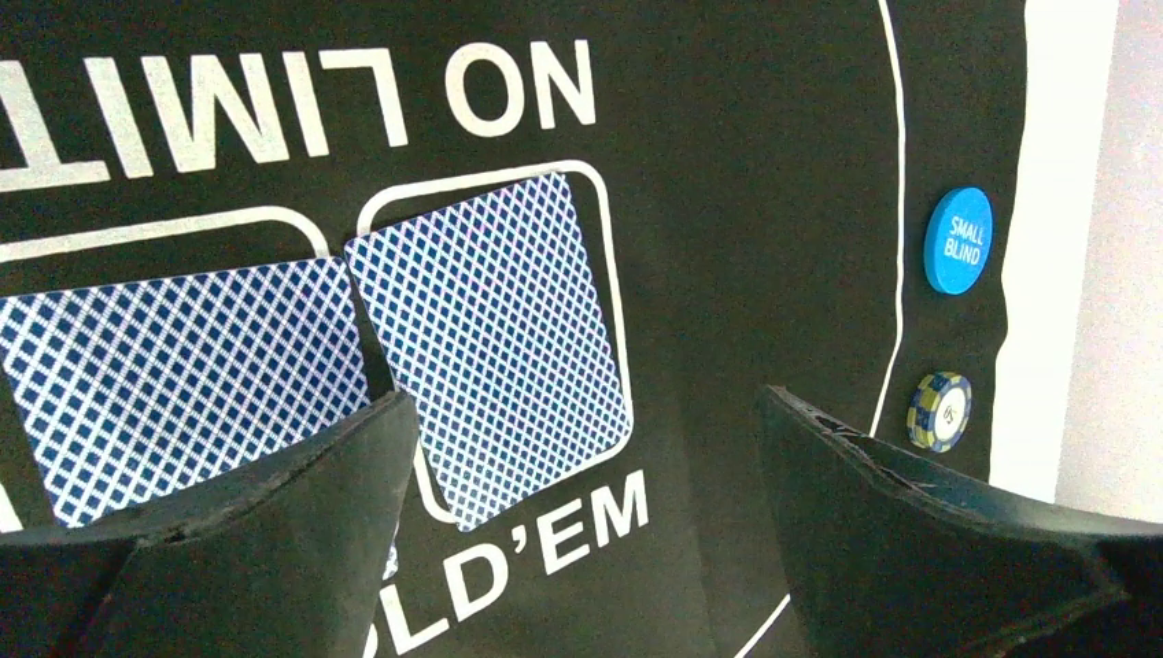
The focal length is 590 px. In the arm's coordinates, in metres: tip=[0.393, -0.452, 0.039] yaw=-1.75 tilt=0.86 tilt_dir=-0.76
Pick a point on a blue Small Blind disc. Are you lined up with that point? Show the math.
Blue Small Blind disc: at (957, 240)
Spot straight below the gripper: (527, 376)
Offset right in the picture ≈ 0.221 m
Offset up in the picture ≈ 0.034 m
Picture right, in the arm's axes = (cos(yaw), sin(yaw)) = (cos(-1.75), sin(-1.75)) = (-0.178, -0.984)
Picture up, in the arm's axes = (-sin(yaw), cos(yaw)) = (0.984, -0.178)
Move = offset right · picture right + offset up · picture up = 0.221 · (-0.178, -0.984) + 0.034 · (0.984, -0.178) = (-0.006, -0.224) m
Goal = tip + move = (0.393, -0.452) + (-0.006, -0.224) = (0.387, -0.676) m
Distance to move = √((-0.006)² + (-0.224)²) = 0.224 m
Lined up (within 0.02 m)? 0.224 ≥ 0.02, so no
